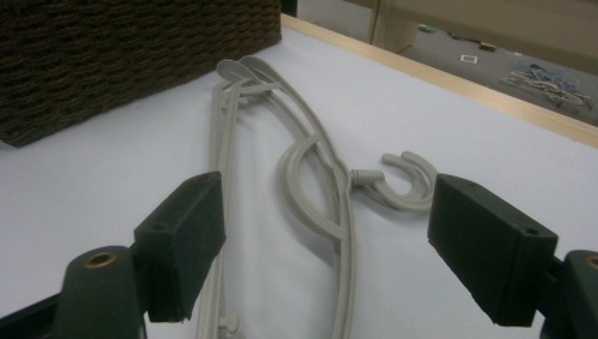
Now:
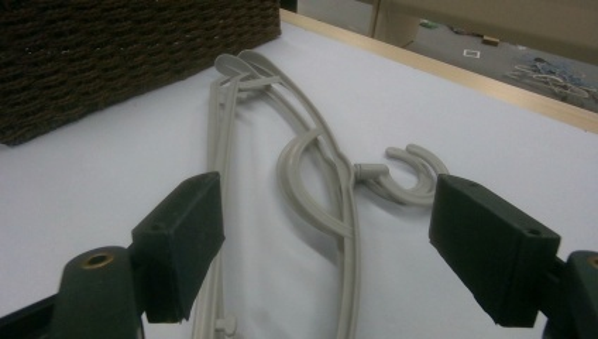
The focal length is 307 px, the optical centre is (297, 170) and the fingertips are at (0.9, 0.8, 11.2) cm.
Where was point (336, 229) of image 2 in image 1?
[333, 233]
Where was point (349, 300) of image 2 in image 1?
[344, 300]
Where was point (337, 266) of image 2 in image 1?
[334, 268]
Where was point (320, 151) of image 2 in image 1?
[319, 157]
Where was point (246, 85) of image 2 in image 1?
[247, 90]
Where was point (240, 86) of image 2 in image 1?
[241, 92]
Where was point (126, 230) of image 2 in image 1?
[128, 231]
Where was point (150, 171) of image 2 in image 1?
[152, 174]
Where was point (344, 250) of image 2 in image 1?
[341, 253]
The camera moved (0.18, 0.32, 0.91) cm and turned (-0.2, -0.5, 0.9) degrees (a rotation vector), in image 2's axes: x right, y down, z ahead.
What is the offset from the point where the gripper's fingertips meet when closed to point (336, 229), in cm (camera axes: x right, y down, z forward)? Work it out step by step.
Match in image 1: (333, 233)
Lens distortion: small
Without the rotation = (333, 233) rotated by (0.2, 0.5, -0.9) degrees = (337, 231)
Shift in y = 231 - 229 = 2 px, too small to triangulate
Estimated depth ≈ 21.5 cm
Right of the camera = (x - centre x) · depth / focal length = (336 - 297) · 21.5 / 307 = 2.7 cm
Down from the camera = (y - centre y) · depth / focal length = (229 - 170) · 21.5 / 307 = 4.1 cm
From the fingertips = (right, down, depth) - fingertips = (2.7, 4.1, 21.5) - (0.9, 0.8, 11.2) = (1.8, 3.3, 10.3) cm
Is that point where the fingertips would close? no
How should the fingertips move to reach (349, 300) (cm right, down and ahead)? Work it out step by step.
Match in image 1: (344, 300)
Lens distortion: small
Without the rotation = (344, 300) rotated by (0.2, 0.5, -0.9) degrees = (349, 298)
Shift in y = 298 - 300 = -2 px, too small to triangulate
Estimated depth ≈ 18.4 cm
Right of the camera = (x - centre x) · depth / focal length = (349 - 297) · 18.4 / 307 = 3.1 cm
Down from the camera = (y - centre y) · depth / focal length = (300 - 170) · 18.4 / 307 = 7.8 cm
From the fingertips = (right, down, depth) - fingertips = (3.1, 7.8, 18.4) - (0.9, 0.8, 11.2) = (2.2, 7.0, 7.2) cm
Is that point where the fingertips would close? no
